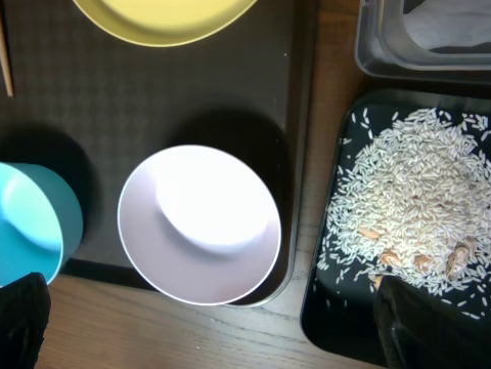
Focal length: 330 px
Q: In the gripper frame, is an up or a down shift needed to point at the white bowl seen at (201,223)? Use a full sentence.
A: For pointing at the white bowl seen at (201,223), the required vertical shift in the tool frame is down.
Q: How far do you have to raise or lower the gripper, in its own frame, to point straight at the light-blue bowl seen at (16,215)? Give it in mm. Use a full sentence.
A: The up/down move of the end effector in its own frame that lines it up with the light-blue bowl seen at (16,215) is 98 mm down.
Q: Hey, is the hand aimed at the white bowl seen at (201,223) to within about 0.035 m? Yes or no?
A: no
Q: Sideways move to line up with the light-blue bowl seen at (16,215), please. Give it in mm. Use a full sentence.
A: Compared with the fingertips, the light-blue bowl seen at (16,215) sits off to the side by 195 mm to the left.
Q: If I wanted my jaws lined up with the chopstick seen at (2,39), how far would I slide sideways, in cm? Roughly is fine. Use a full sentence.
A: The lateral move that lines the hand up with the chopstick seen at (2,39) is 18 cm to the left.
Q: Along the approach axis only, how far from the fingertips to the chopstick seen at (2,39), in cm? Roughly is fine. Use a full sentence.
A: The chopstick seen at (2,39) lies ahead of the gripper tips, along the gripper axis, by 25 cm.
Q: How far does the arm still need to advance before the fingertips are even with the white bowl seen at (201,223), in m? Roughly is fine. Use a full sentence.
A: The remaining forward travel before the fingers are even with the white bowl seen at (201,223) is 0.17 m.
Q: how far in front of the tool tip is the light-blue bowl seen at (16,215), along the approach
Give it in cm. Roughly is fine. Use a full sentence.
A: Along the gripper's pointing direction, the light-blue bowl seen at (16,215) lies ahead of the fingertips by 22 cm.
